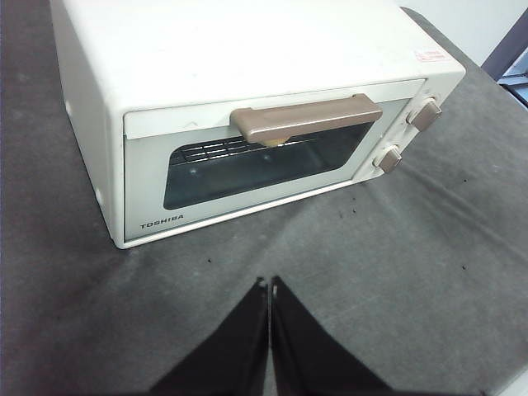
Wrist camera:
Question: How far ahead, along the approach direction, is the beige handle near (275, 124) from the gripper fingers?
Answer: 164 millimeters

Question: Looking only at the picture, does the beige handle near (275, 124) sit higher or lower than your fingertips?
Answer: higher

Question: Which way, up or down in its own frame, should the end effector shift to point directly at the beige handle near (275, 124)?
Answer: up

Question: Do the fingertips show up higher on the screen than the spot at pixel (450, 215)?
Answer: no

